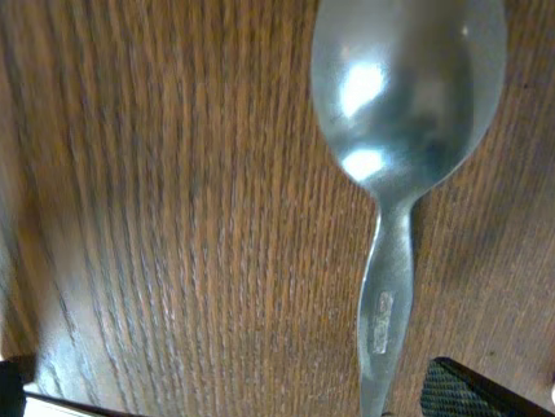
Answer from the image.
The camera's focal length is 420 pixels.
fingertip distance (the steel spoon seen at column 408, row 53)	7.5 centimetres.
